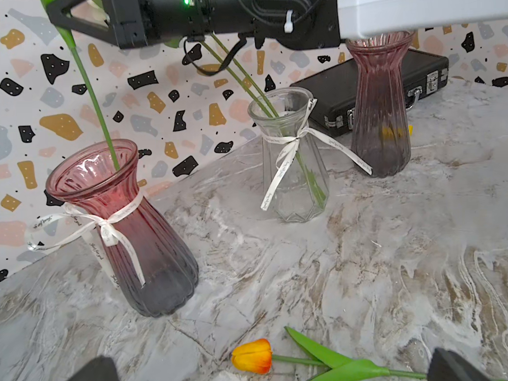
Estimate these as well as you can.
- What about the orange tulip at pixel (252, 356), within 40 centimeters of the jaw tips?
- yes
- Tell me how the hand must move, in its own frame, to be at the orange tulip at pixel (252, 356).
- left 2.3 centimeters, down 22.1 centimeters, forward 17.2 centimeters
